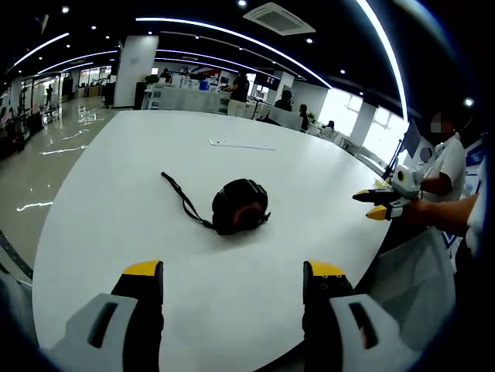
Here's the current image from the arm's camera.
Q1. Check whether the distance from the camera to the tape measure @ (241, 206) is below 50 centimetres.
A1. yes

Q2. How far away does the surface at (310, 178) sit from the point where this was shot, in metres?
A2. 0.548 metres

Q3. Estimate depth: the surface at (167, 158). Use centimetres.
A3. 40.4 centimetres

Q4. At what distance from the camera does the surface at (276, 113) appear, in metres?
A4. 1.819 metres

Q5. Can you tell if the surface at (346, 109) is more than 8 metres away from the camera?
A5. no

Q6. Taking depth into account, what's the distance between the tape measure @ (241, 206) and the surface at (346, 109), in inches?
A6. 263.2 inches

